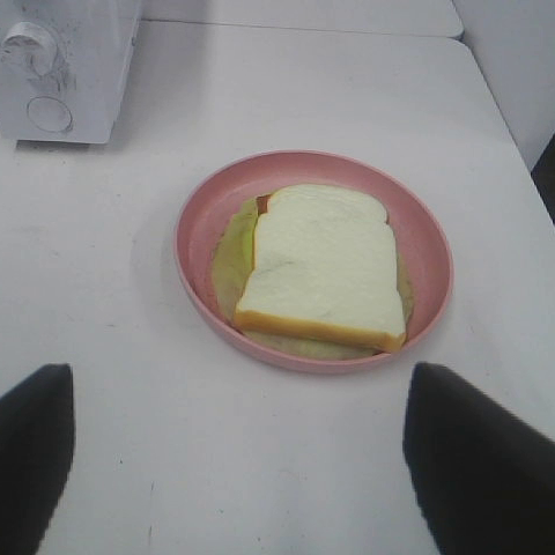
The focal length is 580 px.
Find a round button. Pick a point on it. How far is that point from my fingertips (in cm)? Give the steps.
Where the fingertips would meet: pixel (243, 404), depth ≈ 12.0 cm
Round button: pixel (49, 112), depth ≈ 48.8 cm
Ahead = object depth - fingertip depth = 48.8 - 12.0 = 36.8 cm
Right of the fingertips ≈ -16.3 cm
Down from the fingertips ≈ -15.0 cm
Total distance = √(ahead² + right² + down²) = √(36.8² + (-16.3)² + (-15.0)²) = 43.0 cm
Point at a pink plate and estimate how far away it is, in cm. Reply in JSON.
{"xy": [261, 174], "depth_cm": 49.7}
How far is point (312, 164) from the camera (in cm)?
50.0
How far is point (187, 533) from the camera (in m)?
0.328
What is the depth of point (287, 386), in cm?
39.0
